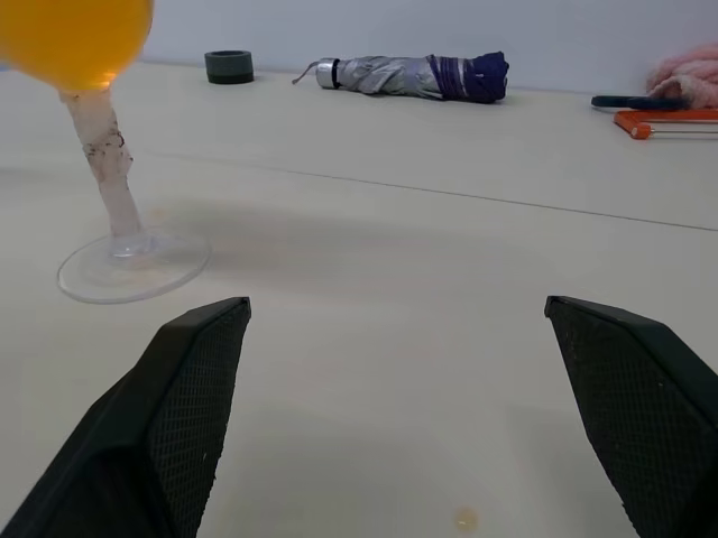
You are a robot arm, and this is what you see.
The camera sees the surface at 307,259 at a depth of 228 mm.
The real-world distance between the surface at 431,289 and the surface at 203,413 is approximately 143 mm.
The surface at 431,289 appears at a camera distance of 203 mm.
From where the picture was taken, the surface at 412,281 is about 209 mm away.
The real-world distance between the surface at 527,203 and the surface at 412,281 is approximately 125 mm.
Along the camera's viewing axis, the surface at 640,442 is 71 mm out.
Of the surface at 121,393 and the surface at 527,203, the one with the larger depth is the surface at 527,203.
